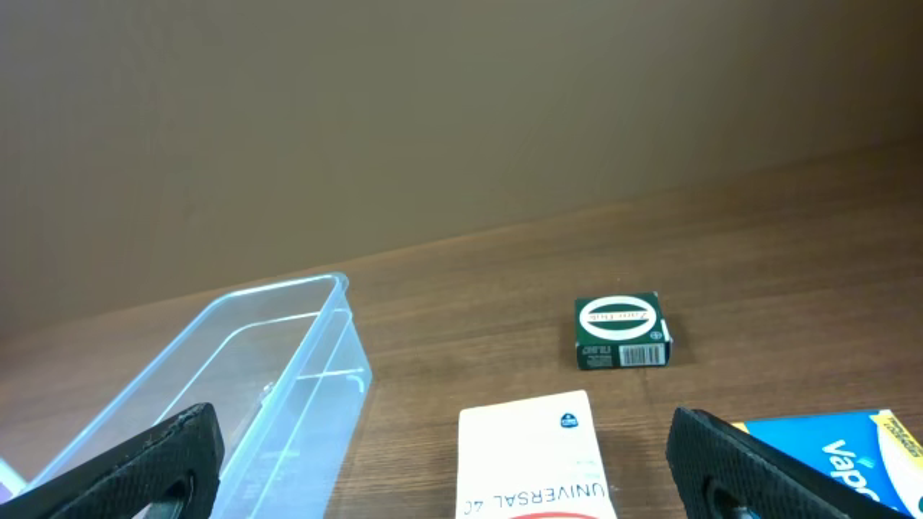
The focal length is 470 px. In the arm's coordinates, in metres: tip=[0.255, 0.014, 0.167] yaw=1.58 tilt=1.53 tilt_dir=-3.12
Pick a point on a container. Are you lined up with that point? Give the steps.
Container: pixel (267, 359)
Where the gripper would land if it went straight down: below the picture
Error right in the picture ≈ -0.219 m
Error up in the picture ≈ 0.264 m
Picture right, in the arm's axes = (cos(yaw), sin(yaw)) = (cos(1.58), sin(1.58)) = (-0.009, 1.000)
Picture up, in the arm's axes = (-sin(yaw), cos(yaw)) = (-1.000, -0.009)
Move = error right × picture right + error up × picture up = -0.219 × (-0.009, 1.000) + 0.264 × (-1.000, -0.009) = (-0.262, -0.221) m
New position = tip + move = (0.255, 0.014) + (-0.262, -0.221) = (-0.007, -0.207) m
Length of the move = √((-0.262)² + (-0.221)²) = 0.343 m
Lined up (within 0.02 m)? 0.343 ≥ 0.02, so no
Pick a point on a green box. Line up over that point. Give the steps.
Green box: pixel (623, 333)
Where the gripper would land if it went straight down: below the picture
Error right in the picture ≈ 0.083 m
Error up in the picture ≈ 0.215 m
Picture right, in the arm's axes = (cos(yaw), sin(yaw)) = (cos(1.58), sin(1.58)) = (-0.009, 1.000)
Picture up, in the arm's axes = (-sin(yaw), cos(yaw)) = (-1.000, -0.009)
Move = error right × picture right + error up × picture up = 0.083 × (-0.009, 1.000) + 0.215 × (-1.000, -0.009) = (-0.216, 0.081) m
New position = tip + move = (0.255, 0.014) + (-0.216, 0.081) = (0.039, 0.095) m
Length of the move = √((-0.216)² + 0.081²) = 0.231 m
Lined up to begin with (within 0.02 m)? 0.231 ≥ 0.02, so no
